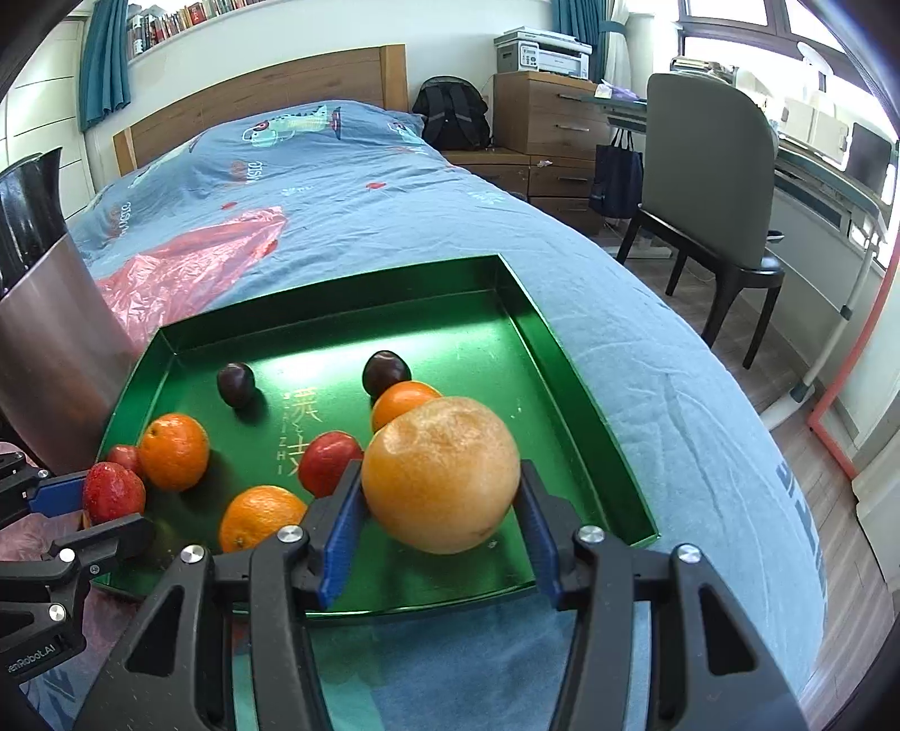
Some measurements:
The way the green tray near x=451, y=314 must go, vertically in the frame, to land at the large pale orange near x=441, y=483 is down.
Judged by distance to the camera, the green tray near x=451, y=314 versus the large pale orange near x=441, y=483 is farther.
